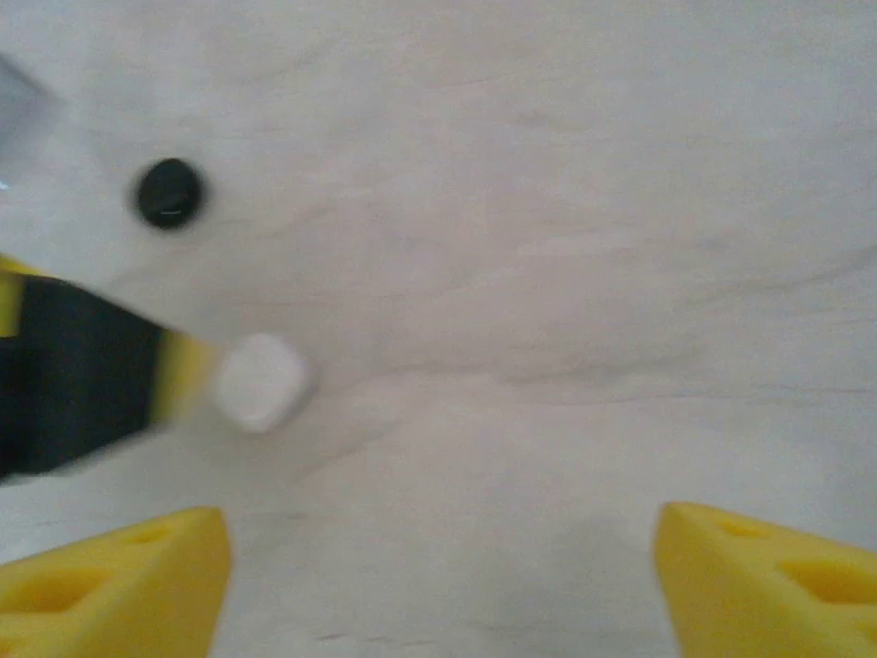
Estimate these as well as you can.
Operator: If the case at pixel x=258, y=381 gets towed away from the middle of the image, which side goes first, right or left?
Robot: Left
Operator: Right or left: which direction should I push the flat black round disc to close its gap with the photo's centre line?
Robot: Right
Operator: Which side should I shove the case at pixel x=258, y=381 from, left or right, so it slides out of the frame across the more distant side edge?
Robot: Left
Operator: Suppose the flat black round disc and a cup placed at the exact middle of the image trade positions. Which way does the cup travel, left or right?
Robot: Left
